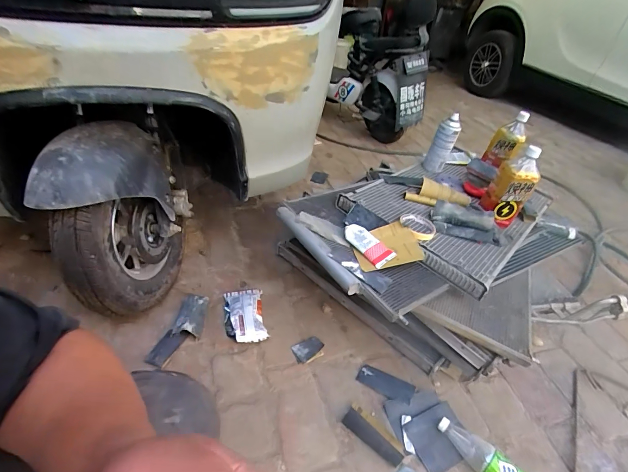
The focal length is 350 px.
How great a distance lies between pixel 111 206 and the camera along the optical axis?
0.731 metres

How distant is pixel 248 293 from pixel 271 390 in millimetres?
281

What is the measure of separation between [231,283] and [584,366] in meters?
1.002

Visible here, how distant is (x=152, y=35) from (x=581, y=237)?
1223 millimetres

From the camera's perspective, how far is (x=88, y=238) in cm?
70.3

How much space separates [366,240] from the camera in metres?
0.758

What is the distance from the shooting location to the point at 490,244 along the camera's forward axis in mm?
827

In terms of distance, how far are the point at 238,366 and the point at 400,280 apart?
0.448 m

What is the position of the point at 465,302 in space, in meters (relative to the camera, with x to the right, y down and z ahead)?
(0.335, 0.145, 0.768)

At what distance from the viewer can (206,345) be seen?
2.918 feet

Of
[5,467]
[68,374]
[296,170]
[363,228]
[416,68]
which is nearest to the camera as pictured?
[68,374]

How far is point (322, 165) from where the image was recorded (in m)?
1.680

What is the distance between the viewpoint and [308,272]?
107.9cm

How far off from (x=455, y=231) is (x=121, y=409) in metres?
0.765

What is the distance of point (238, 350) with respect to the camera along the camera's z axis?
884 mm

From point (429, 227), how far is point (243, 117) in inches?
19.66

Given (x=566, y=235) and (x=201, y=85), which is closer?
(x=201, y=85)

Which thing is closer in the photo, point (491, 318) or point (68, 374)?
point (68, 374)

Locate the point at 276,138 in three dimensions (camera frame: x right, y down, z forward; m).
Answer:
(-0.092, -0.241, 0.865)

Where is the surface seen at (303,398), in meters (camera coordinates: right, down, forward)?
(-0.025, 0.377, 0.809)

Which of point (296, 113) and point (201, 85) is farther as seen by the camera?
point (296, 113)

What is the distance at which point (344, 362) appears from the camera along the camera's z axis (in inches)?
35.23

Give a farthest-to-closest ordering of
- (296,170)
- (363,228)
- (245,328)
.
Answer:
(296,170) → (245,328) → (363,228)
